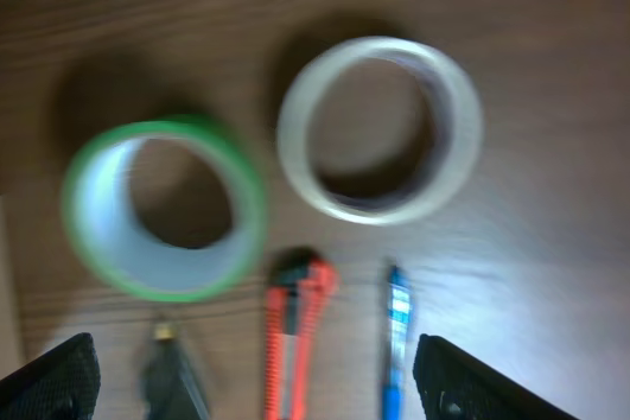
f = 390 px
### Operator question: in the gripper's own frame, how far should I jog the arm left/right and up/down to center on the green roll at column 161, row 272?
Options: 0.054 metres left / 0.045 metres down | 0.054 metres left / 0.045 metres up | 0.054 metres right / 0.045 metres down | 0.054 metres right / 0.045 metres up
0.054 metres left / 0.045 metres down

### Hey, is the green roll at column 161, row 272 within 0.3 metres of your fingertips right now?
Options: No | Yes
Yes

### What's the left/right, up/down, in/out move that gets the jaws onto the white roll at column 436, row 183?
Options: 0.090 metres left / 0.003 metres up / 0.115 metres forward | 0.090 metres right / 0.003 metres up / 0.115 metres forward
0.090 metres right / 0.003 metres up / 0.115 metres forward

